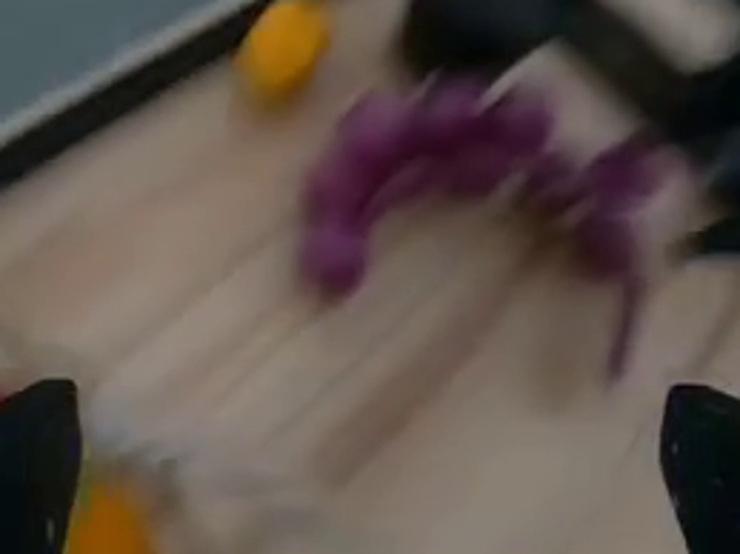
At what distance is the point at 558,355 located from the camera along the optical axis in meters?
0.63

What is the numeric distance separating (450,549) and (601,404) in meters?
0.15

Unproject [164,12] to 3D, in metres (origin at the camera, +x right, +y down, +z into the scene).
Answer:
(-0.398, -0.508, 1.751)

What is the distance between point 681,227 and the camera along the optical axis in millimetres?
731

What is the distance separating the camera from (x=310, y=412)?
0.55 metres

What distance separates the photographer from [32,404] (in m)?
0.09

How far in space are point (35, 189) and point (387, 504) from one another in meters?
0.29

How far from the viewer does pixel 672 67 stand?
0.80 metres

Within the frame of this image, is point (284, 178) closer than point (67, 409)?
No

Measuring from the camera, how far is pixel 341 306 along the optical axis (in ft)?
1.95

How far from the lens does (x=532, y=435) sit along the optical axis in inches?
23.54

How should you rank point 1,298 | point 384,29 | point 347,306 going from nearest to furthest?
point 1,298 → point 347,306 → point 384,29

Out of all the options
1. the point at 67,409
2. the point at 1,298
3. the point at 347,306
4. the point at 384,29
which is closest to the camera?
the point at 67,409

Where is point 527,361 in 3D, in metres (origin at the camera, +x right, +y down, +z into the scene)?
(0.102, 0.056, 0.622)

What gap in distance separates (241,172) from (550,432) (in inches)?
10.37

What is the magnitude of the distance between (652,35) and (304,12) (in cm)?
33.4

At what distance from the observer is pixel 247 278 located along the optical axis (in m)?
0.58

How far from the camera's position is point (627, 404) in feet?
2.08

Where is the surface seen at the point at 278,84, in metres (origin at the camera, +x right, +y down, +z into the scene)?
(-0.064, -0.133, 0.637)

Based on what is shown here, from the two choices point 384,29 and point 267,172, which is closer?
point 267,172

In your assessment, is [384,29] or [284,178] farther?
[384,29]

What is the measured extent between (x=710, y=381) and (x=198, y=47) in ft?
1.41

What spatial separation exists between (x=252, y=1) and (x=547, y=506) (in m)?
0.41
